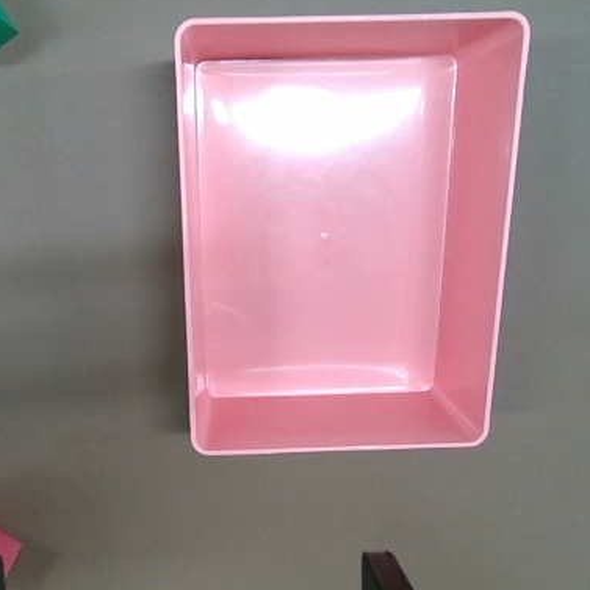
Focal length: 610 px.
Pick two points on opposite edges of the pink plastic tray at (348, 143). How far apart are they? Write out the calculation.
Physical size ≈ 32.3 cm
Opposite edges: (351, 17), (360, 448)
Size in the image = √((360 - 351)² + (448 - 17)²) = 431 px
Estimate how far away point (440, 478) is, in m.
0.616
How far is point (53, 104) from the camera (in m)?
0.507
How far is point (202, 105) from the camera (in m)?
0.507
